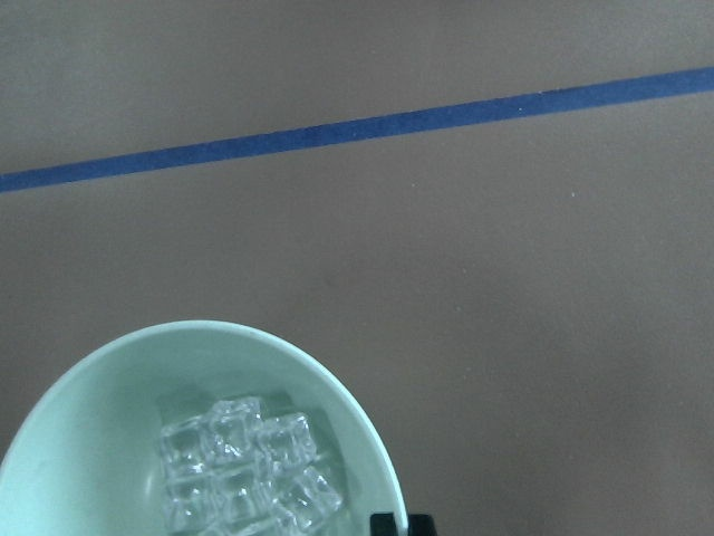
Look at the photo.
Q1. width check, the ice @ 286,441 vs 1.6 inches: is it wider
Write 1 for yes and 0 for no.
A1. 0

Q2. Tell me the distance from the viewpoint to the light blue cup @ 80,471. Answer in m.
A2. 0.195 meters

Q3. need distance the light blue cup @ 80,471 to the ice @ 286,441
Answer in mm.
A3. 78 millimeters

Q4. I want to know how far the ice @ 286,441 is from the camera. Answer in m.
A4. 0.202 meters

